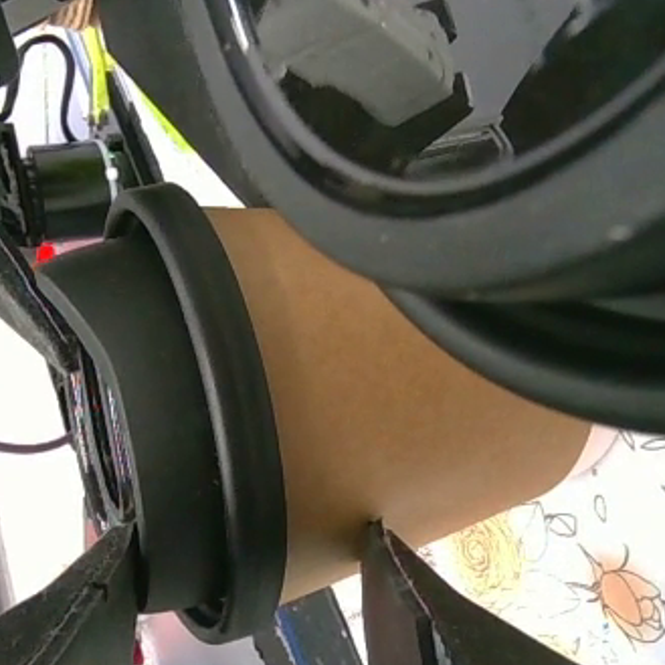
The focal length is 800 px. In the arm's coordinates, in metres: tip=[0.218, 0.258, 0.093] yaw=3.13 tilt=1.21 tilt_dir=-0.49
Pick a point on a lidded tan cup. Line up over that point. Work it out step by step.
Lidded tan cup: at (405, 413)
Where the gripper would land: (590, 467)
Offset right in the image ~ 0.011 m, ignoring height (the point only appears left of the landing spot because of the viewpoint)
Offset up in the image ~ 0.026 m
Image right, in the arm's axes = (cos(yaw), sin(yaw)) = (cos(3.13), sin(3.13)) = (-1.000, 0.012)
Image up, in the arm's axes = (-sin(yaw), cos(yaw)) = (-0.012, -1.000)
Move = offset right * image right + offset up * image up = 0.011 * (-1.000, 0.012) + 0.026 * (-0.012, -1.000) = (-0.011, -0.026) m
Goal = tip + move = (0.218, 0.258) + (-0.011, -0.026) = (0.207, 0.232) m
Distance to move = sqrt((-0.011)**2 + (-0.026)**2) = 0.028 m
Lined up to begin with (within 0.02 m)? 0.028 >= 0.02, so no
